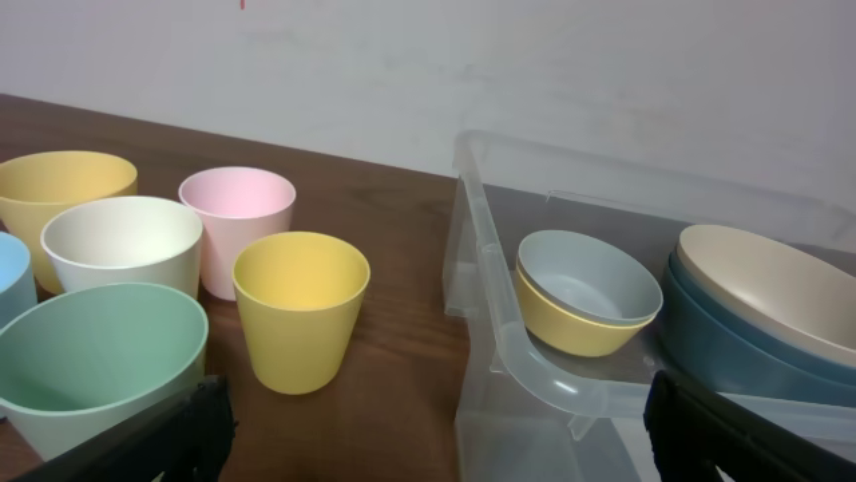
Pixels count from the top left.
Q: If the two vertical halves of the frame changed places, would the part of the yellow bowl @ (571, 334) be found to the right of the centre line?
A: No
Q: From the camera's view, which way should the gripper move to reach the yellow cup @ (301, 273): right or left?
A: Left
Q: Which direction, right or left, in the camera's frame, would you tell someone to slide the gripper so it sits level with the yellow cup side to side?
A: Left
